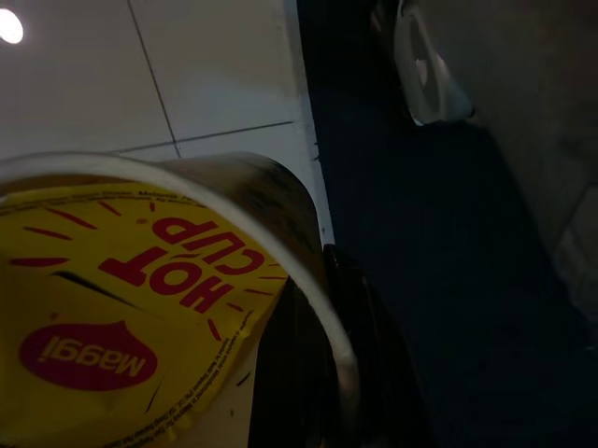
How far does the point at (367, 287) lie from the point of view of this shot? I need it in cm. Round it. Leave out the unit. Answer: 8
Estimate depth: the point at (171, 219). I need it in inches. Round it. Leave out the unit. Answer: 4
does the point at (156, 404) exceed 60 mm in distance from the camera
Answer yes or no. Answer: Yes
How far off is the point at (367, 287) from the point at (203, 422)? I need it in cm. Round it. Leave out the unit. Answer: 7
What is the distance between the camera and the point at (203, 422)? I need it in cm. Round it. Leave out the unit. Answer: 12
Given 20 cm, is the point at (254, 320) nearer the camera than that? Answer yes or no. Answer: Yes
